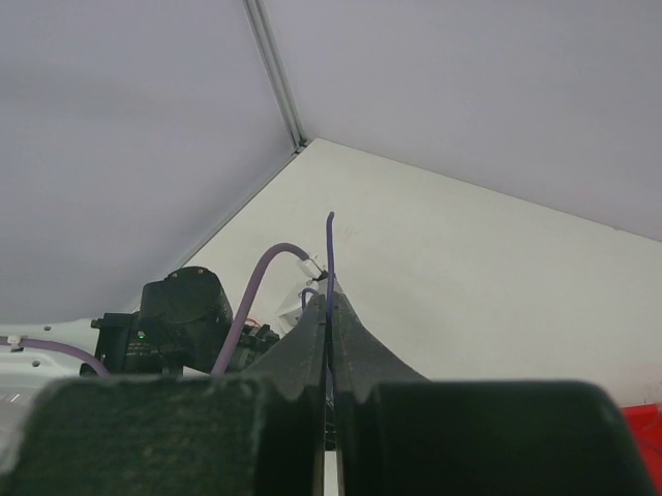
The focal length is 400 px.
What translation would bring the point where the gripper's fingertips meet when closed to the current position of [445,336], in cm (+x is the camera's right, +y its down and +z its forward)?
(18.2, 11.5, 49.7)

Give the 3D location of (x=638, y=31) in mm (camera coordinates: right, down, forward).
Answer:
(374, -271, 489)

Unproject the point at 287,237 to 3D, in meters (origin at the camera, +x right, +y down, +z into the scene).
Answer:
(-0.096, -0.035, 0.854)

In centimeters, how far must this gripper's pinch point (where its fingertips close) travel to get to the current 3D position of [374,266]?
61.6

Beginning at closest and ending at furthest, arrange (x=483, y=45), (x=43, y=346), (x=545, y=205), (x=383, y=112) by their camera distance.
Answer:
(x=43, y=346), (x=483, y=45), (x=545, y=205), (x=383, y=112)

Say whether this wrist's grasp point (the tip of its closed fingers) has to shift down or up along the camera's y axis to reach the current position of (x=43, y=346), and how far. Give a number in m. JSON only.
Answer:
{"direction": "down", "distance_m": 0.061}

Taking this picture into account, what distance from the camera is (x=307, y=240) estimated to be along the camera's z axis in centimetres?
83.7

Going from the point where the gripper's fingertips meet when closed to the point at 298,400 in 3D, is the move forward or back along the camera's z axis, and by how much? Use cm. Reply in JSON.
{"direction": "back", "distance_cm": 10.9}

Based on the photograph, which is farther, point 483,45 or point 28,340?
point 483,45

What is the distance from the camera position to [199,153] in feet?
2.865

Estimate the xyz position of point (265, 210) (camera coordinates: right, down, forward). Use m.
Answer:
(-0.153, -0.099, 0.922)

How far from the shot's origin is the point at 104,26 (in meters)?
0.638

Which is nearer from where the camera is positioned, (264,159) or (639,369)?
(639,369)

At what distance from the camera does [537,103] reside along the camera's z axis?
2.065 feet

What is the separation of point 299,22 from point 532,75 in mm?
461

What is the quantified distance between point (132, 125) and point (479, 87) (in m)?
0.619

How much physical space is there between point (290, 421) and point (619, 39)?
25.86 inches

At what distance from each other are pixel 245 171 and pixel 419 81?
470 mm

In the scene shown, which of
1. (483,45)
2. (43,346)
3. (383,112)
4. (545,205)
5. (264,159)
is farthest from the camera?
(264,159)

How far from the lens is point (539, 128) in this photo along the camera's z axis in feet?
2.155

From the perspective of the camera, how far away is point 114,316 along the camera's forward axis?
37.6cm

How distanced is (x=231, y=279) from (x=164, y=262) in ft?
0.675

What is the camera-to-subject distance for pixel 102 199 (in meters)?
0.747

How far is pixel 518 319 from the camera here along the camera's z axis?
25.09 inches

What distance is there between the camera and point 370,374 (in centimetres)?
7.6

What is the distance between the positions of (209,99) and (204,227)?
293 millimetres

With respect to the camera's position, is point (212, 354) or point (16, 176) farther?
point (16, 176)
